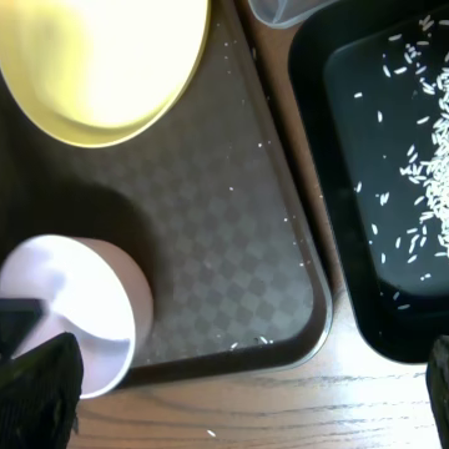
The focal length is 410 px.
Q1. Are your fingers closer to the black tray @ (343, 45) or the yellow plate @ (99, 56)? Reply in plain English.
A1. The black tray sits closer.

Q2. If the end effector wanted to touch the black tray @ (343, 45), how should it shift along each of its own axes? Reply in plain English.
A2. The fingertips will meet the black tray @ (343, 45) after a gripper-frame move of 2.1 inches right, 2.7 inches up and 7.1 inches forward.

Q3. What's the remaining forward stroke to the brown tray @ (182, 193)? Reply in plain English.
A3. 7.8 inches forward.

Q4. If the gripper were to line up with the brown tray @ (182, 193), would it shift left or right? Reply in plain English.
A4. The answer is left.

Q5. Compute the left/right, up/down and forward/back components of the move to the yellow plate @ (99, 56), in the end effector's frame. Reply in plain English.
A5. Move 4.4 inches left, 2.3 inches up and 9.7 inches forward.

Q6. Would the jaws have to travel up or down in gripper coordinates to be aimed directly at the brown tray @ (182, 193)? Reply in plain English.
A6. In the gripper frame, the vertical direction toward the brown tray @ (182, 193) is down.

